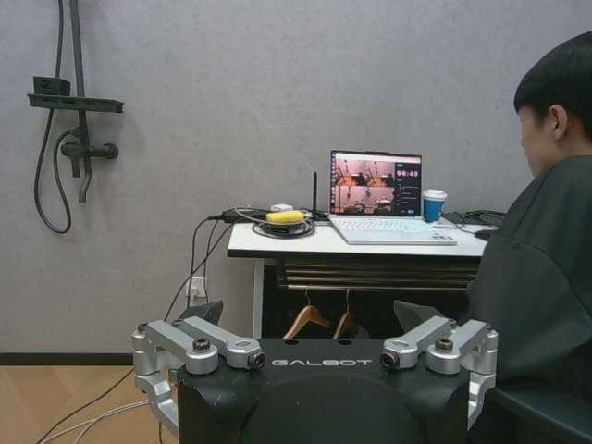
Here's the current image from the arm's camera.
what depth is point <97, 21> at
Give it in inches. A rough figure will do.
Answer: About 42 in.
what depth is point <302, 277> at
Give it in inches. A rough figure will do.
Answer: About 35 in.
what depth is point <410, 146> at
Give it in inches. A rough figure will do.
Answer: About 48 in.
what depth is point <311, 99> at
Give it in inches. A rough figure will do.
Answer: About 46 in.
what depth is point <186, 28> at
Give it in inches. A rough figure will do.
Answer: About 43 in.
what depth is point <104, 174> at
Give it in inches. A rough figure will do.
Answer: About 46 in.
